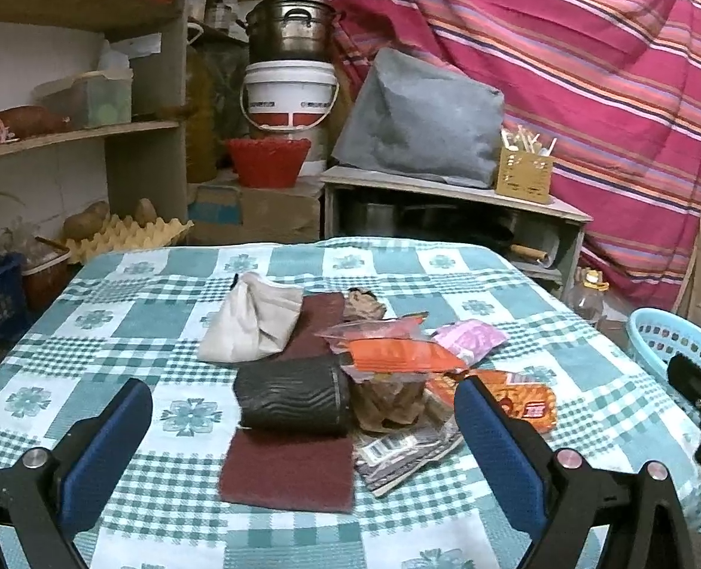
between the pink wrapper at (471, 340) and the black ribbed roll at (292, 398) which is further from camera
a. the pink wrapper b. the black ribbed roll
a. the pink wrapper
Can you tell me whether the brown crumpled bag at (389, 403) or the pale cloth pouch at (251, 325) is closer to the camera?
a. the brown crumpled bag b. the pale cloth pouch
a. the brown crumpled bag
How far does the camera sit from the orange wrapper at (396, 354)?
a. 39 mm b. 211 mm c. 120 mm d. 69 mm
b. 211 mm
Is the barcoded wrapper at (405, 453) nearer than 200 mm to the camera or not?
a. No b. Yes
a. No
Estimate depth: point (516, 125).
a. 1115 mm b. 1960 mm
a. 1115 mm
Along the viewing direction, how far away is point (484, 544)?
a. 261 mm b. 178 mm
b. 178 mm
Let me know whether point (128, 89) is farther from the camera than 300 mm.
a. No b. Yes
b. Yes
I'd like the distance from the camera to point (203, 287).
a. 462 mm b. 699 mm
a. 462 mm
